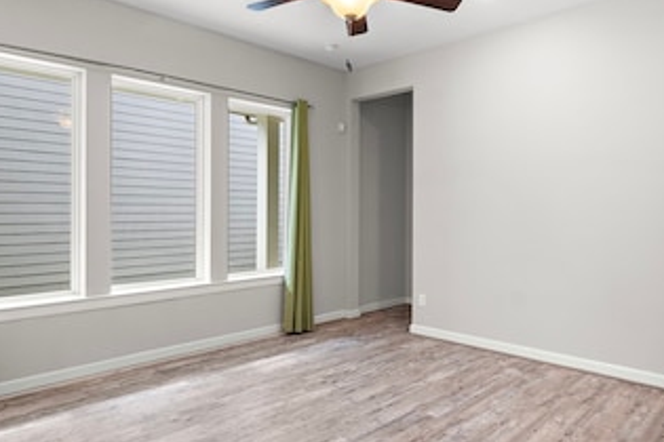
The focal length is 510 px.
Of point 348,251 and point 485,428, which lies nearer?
point 485,428

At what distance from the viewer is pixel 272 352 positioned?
4.73 metres

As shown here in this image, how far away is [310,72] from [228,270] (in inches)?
91.2

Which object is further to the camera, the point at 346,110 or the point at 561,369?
the point at 346,110

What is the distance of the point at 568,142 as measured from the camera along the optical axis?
13.6ft

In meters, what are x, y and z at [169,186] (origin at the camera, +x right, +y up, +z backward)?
(-1.45, 0.33, -4.74)

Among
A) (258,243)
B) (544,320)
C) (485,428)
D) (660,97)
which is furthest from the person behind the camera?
(258,243)

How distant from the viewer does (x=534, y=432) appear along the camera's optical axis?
2.98 m

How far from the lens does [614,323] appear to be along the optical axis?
3880 millimetres

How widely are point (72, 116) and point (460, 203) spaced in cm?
345

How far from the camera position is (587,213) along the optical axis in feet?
13.2

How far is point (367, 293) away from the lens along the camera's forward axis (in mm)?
6538

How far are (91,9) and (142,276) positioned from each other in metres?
2.20

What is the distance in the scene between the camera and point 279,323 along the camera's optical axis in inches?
215

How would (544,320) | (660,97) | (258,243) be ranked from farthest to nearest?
(258,243)
(544,320)
(660,97)

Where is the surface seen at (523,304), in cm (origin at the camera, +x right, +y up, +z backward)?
(171, -72, -446)

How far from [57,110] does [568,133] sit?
4072 millimetres

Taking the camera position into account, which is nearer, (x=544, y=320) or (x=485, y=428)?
(x=485, y=428)

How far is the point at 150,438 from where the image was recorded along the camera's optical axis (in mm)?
3012

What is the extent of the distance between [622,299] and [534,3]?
2.43 meters

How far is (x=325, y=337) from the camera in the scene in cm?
524

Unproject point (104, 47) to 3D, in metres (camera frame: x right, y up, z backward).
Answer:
(-1.78, 1.38, -4.12)

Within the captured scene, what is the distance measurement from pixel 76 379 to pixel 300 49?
3.56 meters
